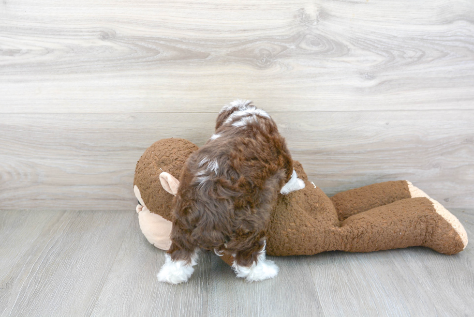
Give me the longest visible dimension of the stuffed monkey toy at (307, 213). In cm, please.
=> 59.5 centimeters
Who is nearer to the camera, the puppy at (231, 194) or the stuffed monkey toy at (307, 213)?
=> The puppy
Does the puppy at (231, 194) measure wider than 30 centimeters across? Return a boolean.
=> False
